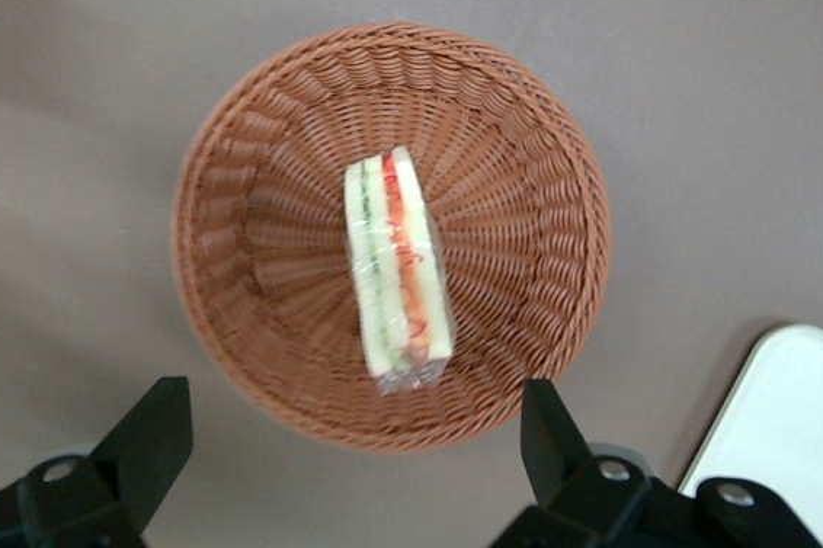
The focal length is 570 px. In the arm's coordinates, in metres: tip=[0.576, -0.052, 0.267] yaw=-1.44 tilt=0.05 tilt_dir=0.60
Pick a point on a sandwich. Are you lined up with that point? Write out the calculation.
Sandwich: pixel (394, 279)
Where the gripper would land: (386, 258)
Error right in the picture ≈ 0.006 m
Error up in the picture ≈ -0.012 m
Picture right, in the arm's axes = (cos(yaw), sin(yaw)) = (cos(-1.44), sin(-1.44)) = (0.130, -0.991)
Picture up, in the arm's axes = (-sin(yaw), cos(yaw)) = (0.991, 0.130)
Move = error right × picture right + error up × picture up = 0.006 × (0.130, -0.991) + (-0.012) × (0.991, 0.130) = (-0.011, -0.008) m
Goal = tip + move = (0.576, -0.052) + (-0.011, -0.008) = (0.565, -0.060) m
Length of the move = √((-0.011)² + (-0.008)²) = 0.014 m
Lined up (within 0.02 m)? 0.014 < 0.02, so yes
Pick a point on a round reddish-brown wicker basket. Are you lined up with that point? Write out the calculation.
Round reddish-brown wicker basket: pixel (237, 169)
Where the gripper would land: (386, 258)
Error right in the picture ≈ -0.106 m
Error up in the picture ≈ 0.050 m
Picture right, in the arm's axes = (cos(yaw), sin(yaw)) = (cos(-1.44), sin(-1.44)) = (0.130, -0.991)
Picture up, in the arm's axes = (-sin(yaw), cos(yaw)) = (0.991, 0.130)
Move = error right × picture right + error up × picture up = -0.106 × (0.130, -0.991) + 0.050 × (0.991, 0.130) = (0.036, 0.112) m
Goal = tip + move = (0.576, -0.052) + (0.036, 0.112) = (0.612, 0.060) m
Length of the move = √(0.036² + 0.112²) = 0.118 m
Lined up (within 0.02 m)? 0.118 ≥ 0.02, so no
